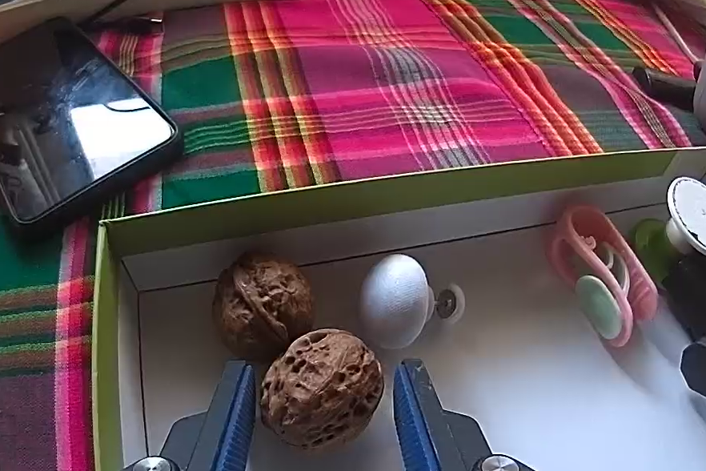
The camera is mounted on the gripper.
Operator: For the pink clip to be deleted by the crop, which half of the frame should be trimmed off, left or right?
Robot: right
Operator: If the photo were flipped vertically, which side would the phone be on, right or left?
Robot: left
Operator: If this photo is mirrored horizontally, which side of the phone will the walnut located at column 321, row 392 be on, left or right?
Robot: left
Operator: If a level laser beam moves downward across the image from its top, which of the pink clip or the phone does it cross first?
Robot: the phone
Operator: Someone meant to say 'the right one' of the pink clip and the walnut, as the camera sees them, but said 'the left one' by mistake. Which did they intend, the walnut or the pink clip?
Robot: the pink clip
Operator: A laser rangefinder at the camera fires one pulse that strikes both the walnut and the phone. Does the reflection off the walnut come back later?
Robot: no
